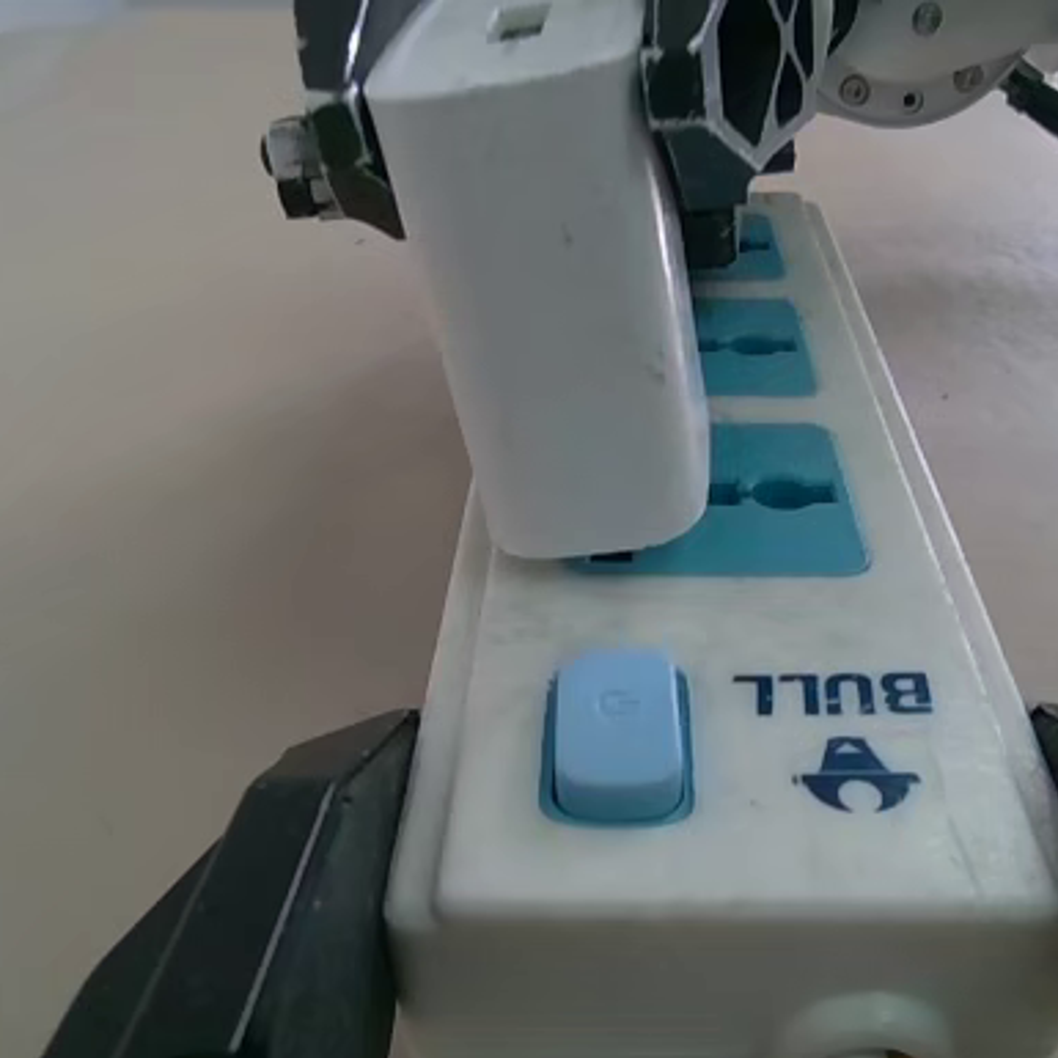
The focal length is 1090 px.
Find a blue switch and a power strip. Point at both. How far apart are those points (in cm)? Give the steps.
Blue switch: at (611, 737), depth ≈ 9.4 cm
Power strip: at (836, 828), depth ≈ 9.0 cm
Gap across the image ≈ 2.0 cm
Depth gap = 9.4 - 9.0 = 0.4 cm
Total distance = sqrt(gap across the image^2 + depth gap^2) = sqrt(2.0^2 + 0.4^2) = 2.0 cm
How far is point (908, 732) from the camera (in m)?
0.098
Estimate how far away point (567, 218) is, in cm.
8.7
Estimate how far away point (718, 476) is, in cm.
13.2
